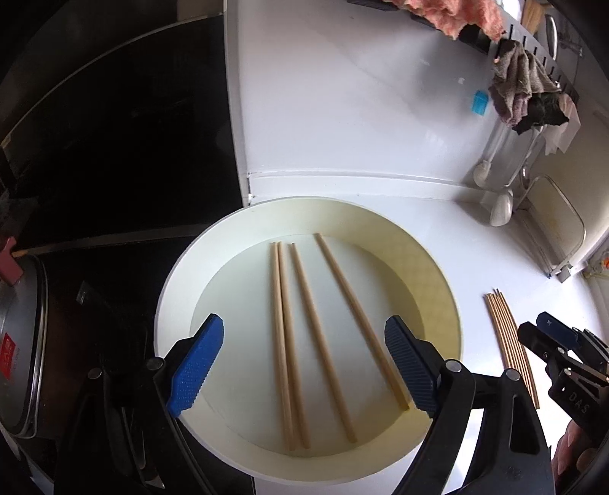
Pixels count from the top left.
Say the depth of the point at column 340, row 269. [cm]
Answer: 27.9
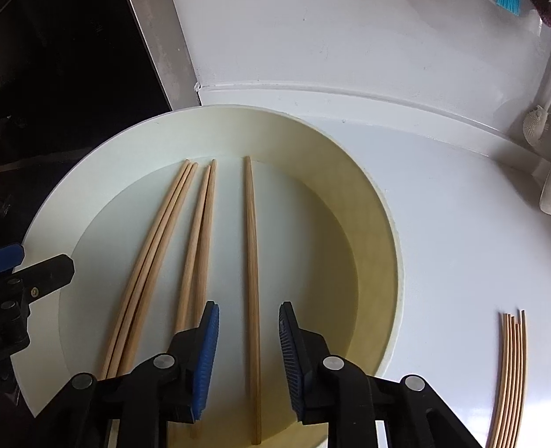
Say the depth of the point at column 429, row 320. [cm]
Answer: 18.9
